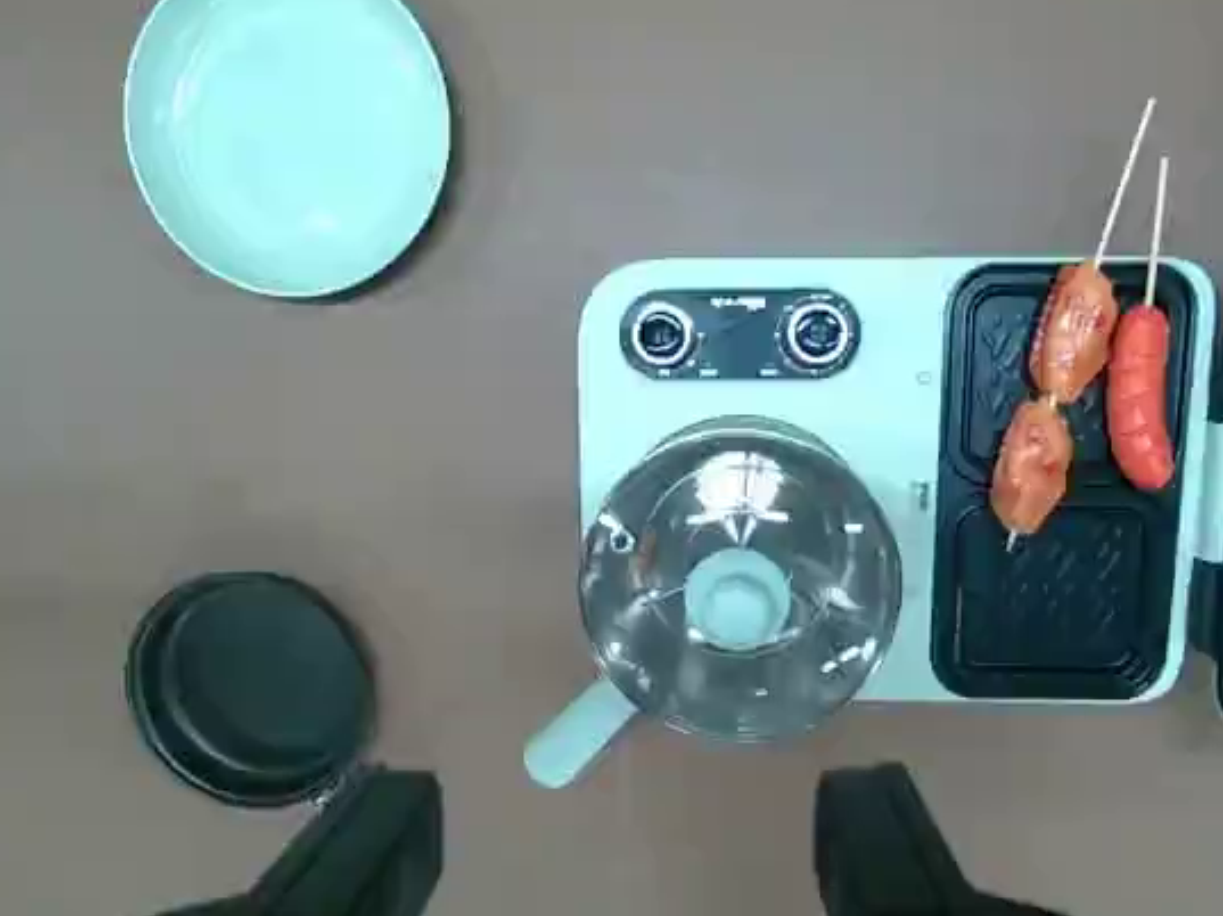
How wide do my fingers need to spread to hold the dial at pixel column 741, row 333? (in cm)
5.1 cm
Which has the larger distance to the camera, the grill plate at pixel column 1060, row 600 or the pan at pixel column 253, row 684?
the pan
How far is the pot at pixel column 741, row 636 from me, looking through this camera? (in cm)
39.8 cm
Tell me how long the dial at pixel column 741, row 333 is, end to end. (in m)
0.133 m
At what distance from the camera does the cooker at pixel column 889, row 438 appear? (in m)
0.502 m
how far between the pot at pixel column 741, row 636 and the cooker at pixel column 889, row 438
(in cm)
16.9 cm
